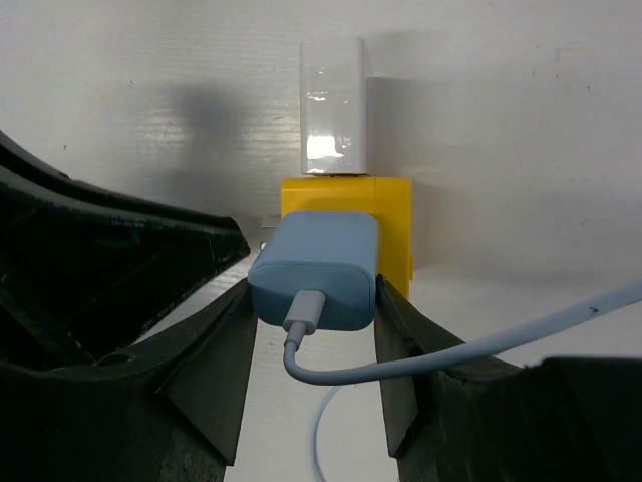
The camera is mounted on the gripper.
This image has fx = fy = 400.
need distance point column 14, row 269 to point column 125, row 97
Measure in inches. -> 5.8
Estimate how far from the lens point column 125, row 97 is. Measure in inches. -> 9.5
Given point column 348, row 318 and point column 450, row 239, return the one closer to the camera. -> point column 348, row 318
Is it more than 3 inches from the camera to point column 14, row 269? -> yes
